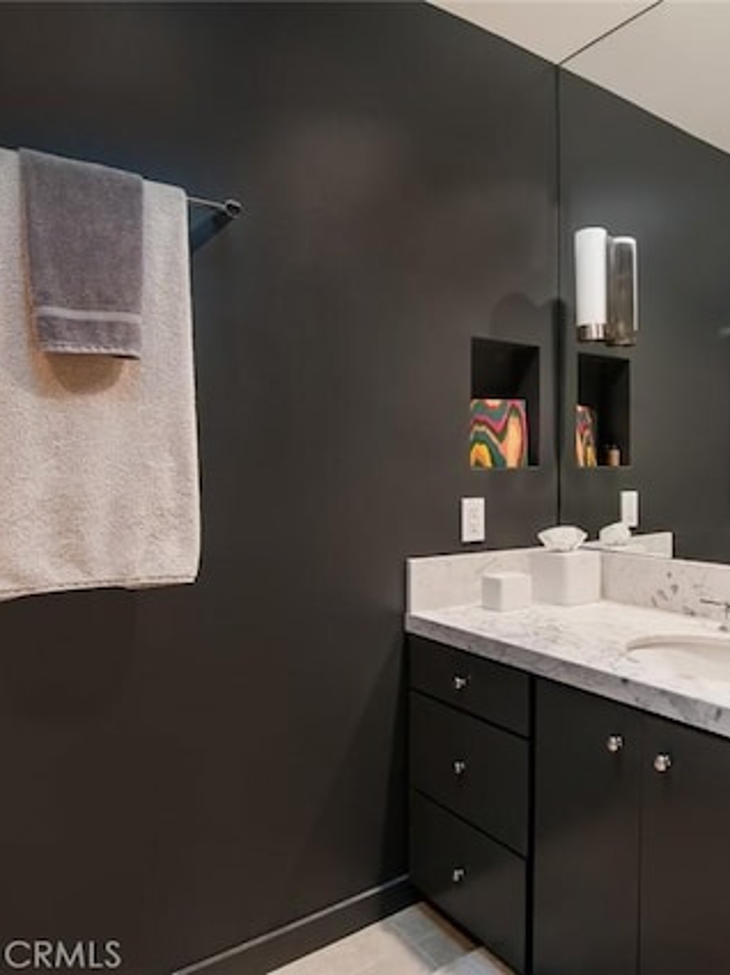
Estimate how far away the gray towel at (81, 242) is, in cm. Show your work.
Edges: (81, 160), (81, 354)
Actual size: about 36.5 cm
Size in pixels = 354 - 160 = 194 px
Focal length: about 700 px
Distance from the camera = focal length * actual size / size in pixels = 700 * 36.5 / 194 = 131.7 cm
